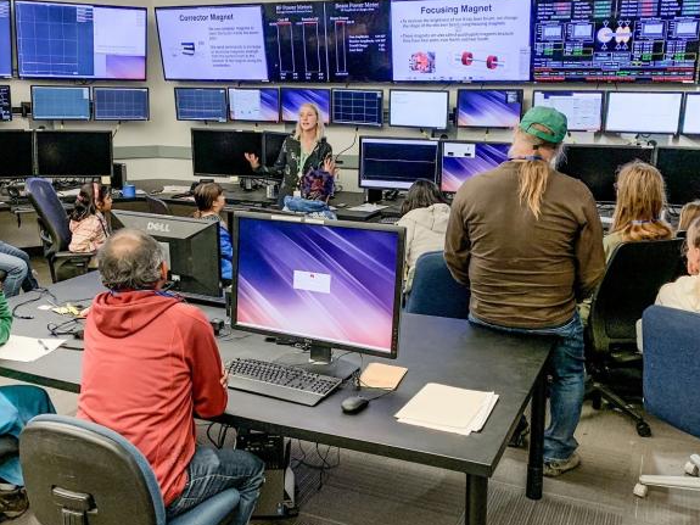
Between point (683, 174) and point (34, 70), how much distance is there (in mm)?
4623

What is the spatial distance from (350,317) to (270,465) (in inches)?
27.4

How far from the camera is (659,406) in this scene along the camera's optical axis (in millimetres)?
2497

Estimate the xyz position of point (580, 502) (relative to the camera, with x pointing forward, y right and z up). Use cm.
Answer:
(270, 82, -86)

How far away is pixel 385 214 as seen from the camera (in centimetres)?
477

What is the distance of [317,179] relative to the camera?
15.3 ft

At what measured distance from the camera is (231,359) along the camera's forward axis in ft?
7.35

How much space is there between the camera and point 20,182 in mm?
5562

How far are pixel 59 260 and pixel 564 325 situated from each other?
3013 mm

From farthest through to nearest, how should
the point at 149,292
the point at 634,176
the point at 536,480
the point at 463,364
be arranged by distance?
the point at 634,176 → the point at 536,480 → the point at 463,364 → the point at 149,292

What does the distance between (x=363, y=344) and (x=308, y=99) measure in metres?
3.94

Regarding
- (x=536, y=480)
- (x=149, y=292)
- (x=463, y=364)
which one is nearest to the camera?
(x=149, y=292)

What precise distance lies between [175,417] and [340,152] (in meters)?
4.23

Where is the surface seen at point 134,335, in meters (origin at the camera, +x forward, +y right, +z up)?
(1.77, -0.52, -0.17)

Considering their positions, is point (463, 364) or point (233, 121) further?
point (233, 121)

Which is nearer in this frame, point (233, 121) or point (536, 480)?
point (536, 480)

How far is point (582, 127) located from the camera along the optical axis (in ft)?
16.0

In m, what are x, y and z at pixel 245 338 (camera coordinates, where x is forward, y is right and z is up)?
(2.46, -0.35, -0.25)

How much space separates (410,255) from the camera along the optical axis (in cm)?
340

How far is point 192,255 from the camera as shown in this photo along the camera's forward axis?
2524 millimetres

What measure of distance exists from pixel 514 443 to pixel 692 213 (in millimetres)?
1513

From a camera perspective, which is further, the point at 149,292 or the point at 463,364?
the point at 463,364

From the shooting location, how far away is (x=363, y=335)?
2.08 meters
